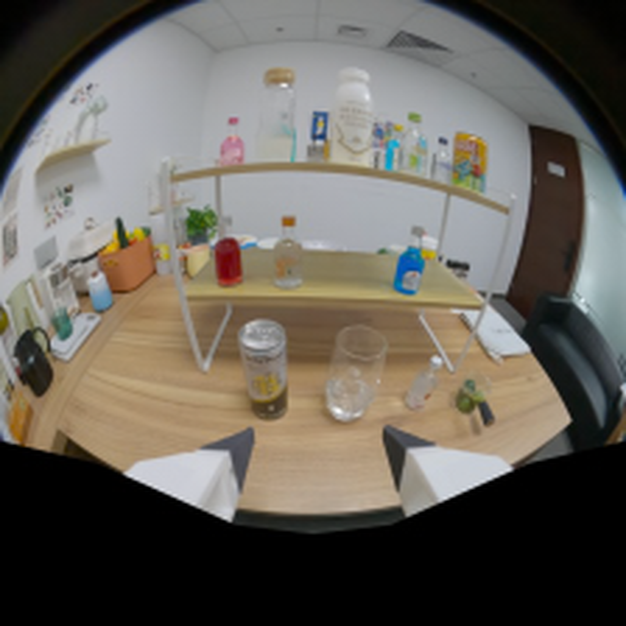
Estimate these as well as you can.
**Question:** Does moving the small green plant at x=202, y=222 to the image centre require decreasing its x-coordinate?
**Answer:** No.

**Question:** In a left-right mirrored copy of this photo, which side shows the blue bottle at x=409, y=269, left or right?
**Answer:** Left.

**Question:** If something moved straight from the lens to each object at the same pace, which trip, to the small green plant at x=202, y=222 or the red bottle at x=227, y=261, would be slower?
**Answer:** The small green plant.

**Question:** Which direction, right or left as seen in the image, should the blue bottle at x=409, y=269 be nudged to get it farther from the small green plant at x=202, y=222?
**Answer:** Right.

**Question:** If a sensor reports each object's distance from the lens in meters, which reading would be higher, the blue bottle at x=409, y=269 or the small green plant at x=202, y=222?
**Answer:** The small green plant.

